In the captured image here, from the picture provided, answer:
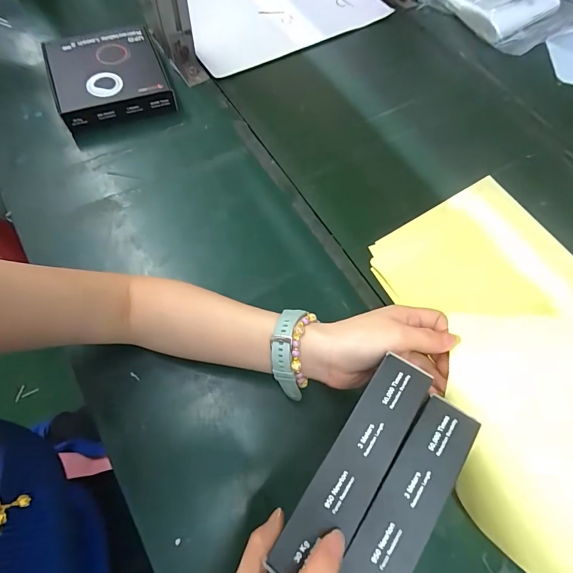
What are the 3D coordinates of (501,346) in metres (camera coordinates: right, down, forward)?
(0.204, 0.057, 0.336)

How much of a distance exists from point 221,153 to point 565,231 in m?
0.508

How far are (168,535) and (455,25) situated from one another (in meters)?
0.907

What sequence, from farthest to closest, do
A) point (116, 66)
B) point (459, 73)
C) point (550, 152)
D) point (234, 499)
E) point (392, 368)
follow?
point (459, 73) > point (550, 152) > point (116, 66) > point (234, 499) > point (392, 368)

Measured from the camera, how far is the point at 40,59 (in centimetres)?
61.4

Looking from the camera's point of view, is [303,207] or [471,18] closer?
[303,207]

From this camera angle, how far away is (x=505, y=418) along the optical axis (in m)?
0.324

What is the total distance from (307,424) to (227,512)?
0.111 meters

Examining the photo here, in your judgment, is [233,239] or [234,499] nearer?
[234,499]

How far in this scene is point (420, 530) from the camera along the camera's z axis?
0.213 m

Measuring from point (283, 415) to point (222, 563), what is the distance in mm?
137

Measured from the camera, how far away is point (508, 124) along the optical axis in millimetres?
568

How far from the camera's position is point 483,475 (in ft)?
1.029

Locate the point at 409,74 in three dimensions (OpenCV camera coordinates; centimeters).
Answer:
(21.3, -36.9, 61.8)

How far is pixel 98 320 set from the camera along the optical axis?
0.309 meters

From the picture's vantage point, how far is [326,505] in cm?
21.4

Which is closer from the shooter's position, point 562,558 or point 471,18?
point 562,558

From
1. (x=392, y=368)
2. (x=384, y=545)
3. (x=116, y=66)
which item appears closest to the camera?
(x=384, y=545)

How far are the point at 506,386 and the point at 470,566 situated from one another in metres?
0.174

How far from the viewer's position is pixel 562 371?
0.313 metres

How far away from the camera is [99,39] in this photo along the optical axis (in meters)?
0.531

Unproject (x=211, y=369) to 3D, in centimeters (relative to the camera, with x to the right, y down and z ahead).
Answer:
(-8.3, 9.2, 39.3)

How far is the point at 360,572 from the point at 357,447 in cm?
6.5
